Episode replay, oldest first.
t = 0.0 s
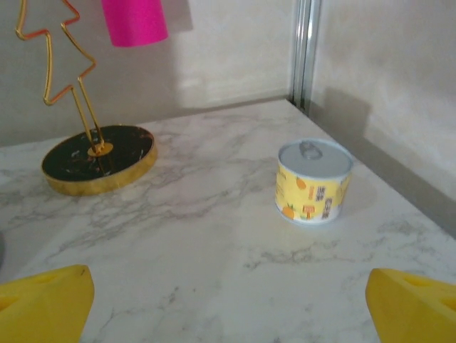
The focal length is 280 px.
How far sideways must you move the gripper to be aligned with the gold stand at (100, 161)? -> 17.4cm left
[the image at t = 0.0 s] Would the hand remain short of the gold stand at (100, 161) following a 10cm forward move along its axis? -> yep
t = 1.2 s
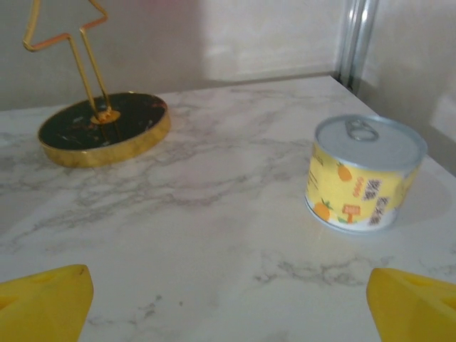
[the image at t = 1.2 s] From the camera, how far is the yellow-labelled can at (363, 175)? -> 17.9cm
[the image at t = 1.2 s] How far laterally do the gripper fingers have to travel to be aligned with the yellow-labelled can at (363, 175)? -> 8.5cm right
